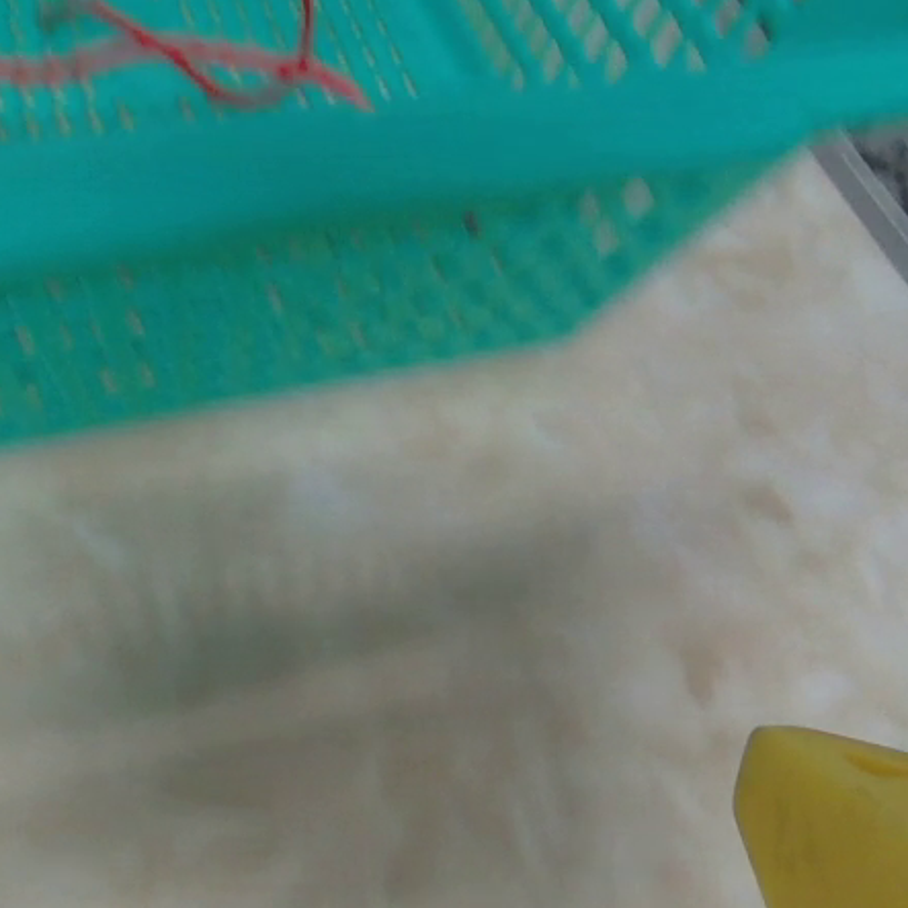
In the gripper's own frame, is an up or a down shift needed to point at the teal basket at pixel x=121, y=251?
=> Up.
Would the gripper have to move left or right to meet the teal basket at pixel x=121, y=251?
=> Left.
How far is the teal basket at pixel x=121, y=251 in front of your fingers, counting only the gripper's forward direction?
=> About 2 cm.
